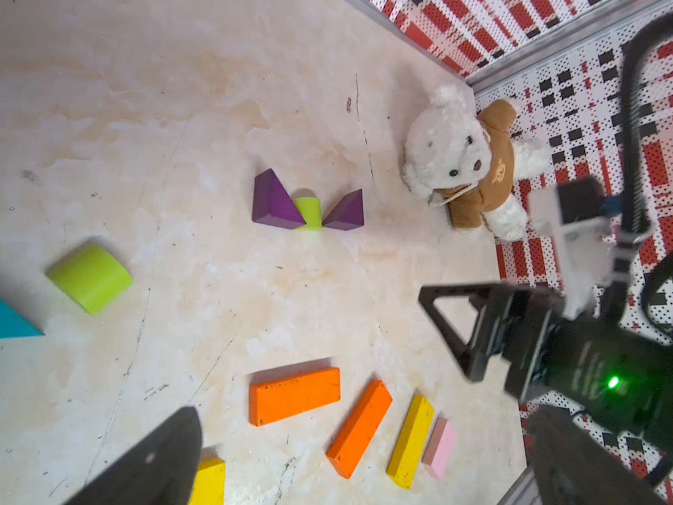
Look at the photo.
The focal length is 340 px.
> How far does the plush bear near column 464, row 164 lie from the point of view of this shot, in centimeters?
46.4
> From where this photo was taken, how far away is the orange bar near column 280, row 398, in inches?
11.5
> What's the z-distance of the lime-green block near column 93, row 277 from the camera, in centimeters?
21.3
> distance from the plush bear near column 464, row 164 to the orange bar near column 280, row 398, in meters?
0.351
